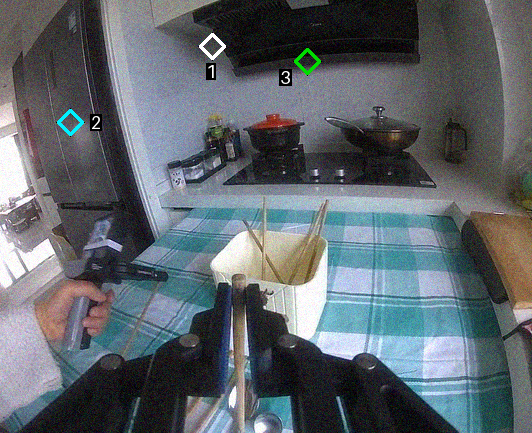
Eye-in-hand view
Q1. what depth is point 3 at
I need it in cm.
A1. 98.9

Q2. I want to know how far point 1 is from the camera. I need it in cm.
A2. 114.9

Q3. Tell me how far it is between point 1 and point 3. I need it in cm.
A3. 54.4

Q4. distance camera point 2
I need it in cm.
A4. 87.5

